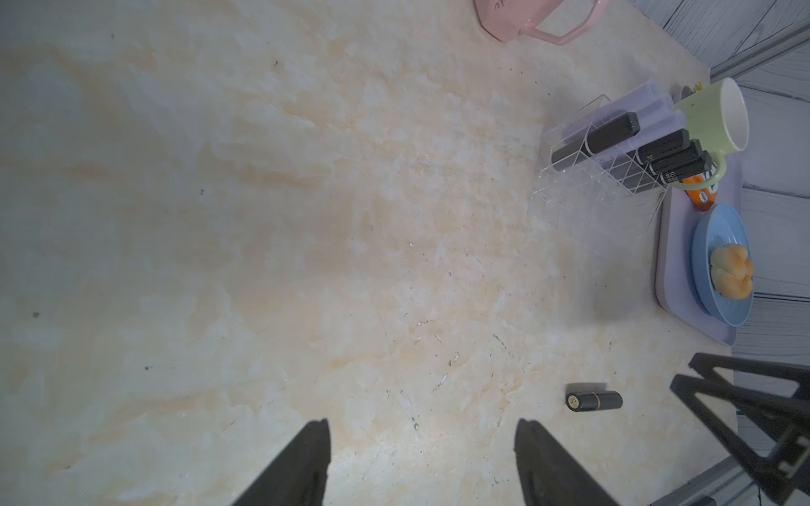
(1) In a straight line, how far is the pink mug at (510,18) from the fingertips? Roughly is fine.
Solution: 34cm
